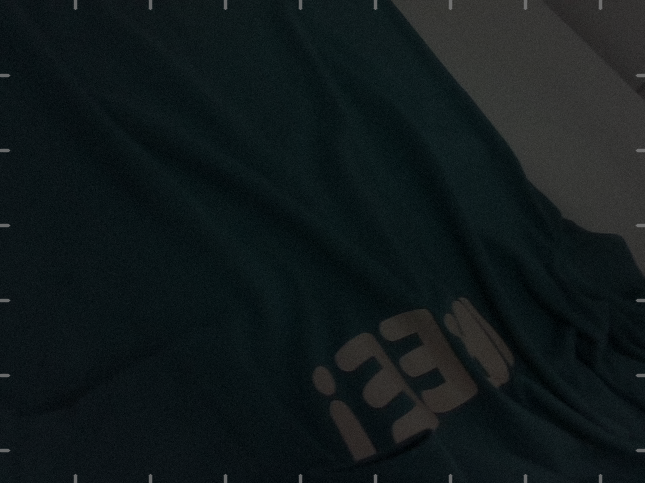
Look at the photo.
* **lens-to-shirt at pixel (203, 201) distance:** 30.6 centimeters
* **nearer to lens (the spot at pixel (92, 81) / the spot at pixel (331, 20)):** The spot at pixel (92, 81)
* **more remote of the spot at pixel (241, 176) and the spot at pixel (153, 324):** The spot at pixel (241, 176)
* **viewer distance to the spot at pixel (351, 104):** 42.6 centimeters
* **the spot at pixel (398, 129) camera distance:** 42.2 centimeters
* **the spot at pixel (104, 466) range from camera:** 20.5 centimeters
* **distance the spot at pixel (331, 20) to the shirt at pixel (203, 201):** 24.7 centimeters
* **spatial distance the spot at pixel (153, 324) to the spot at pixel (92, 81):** 14.4 centimeters
